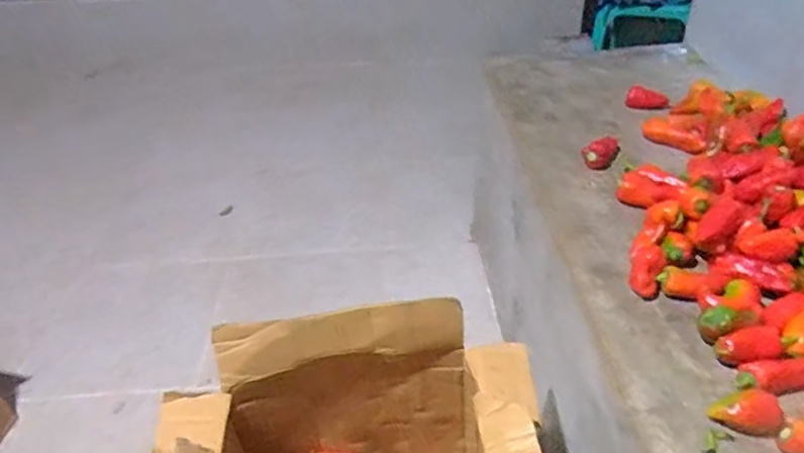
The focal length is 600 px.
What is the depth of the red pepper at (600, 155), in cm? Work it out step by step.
Endpoints: (581, 152), (619, 151)
Real size ≈ 6.0 cm
Size in the image = √((619 − 581)² + (152 − 151)²) = 38 px
Depth = focal length × real size / size in the image = 600 × 6.0 / 38 = 94.7 cm
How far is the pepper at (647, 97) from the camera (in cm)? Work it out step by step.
Endpoints: (625, 96), (670, 105)
Real size ≈ 8.2 cm
Size in the image = √((670 − 625)² + (105 − 96)²) = 46 px
Depth = focal length × real size / size in the image = 600 × 8.2 / 46 = 107.0 cm
